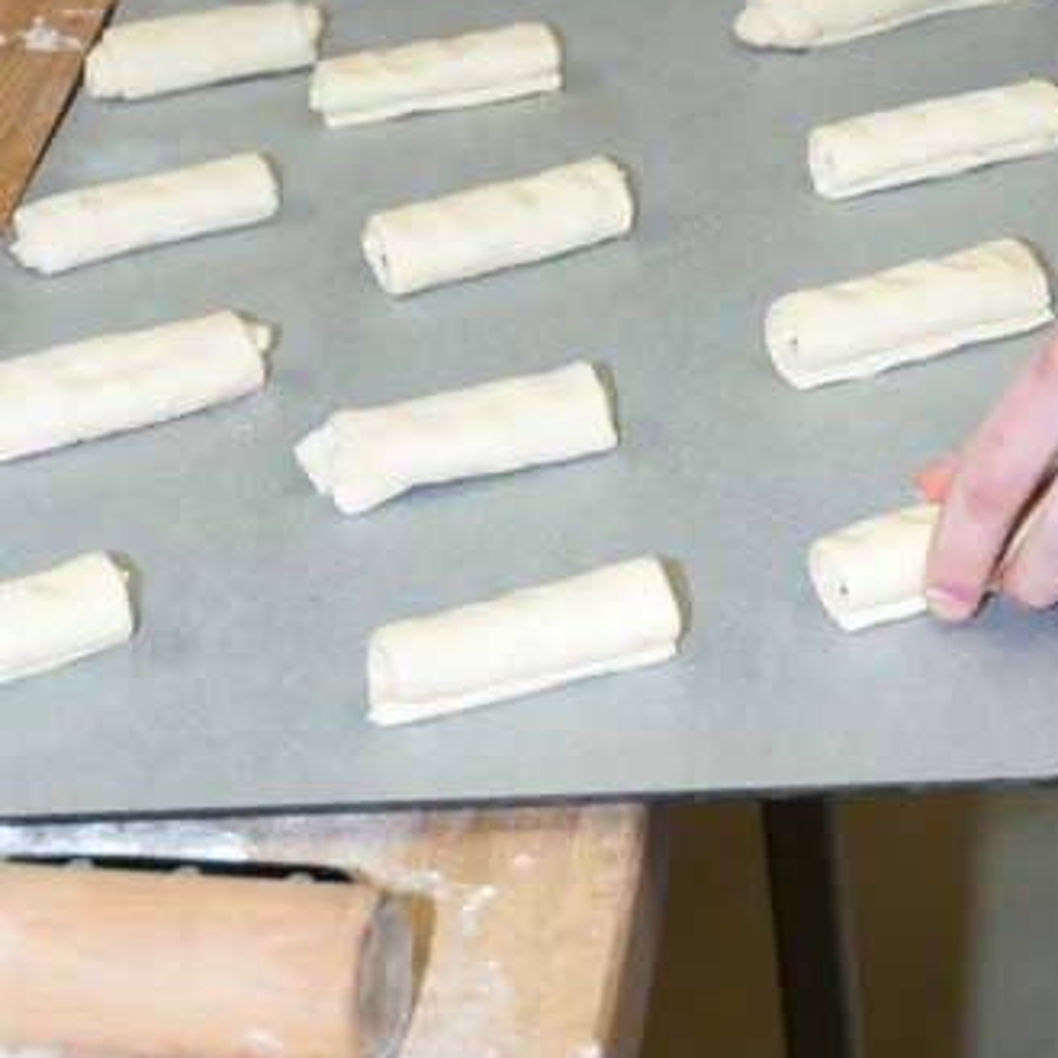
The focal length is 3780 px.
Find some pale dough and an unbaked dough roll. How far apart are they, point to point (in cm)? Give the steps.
Pale dough: pixel (525, 644), depth ≈ 126.2 cm
Unbaked dough roll: pixel (461, 435), depth ≈ 135.6 cm
Difference in the image plane ≈ 7.4 cm
Depth difference = 135.6 - 126.2 = 9.4 cm
Total distance = sqrt(difference in the image plane^2 + depth difference^2) = sqrt(7.4^2 + 9.4^2) = 12.0 cm
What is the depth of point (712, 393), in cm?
139.5
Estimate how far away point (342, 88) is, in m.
1.56
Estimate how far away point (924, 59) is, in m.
1.58
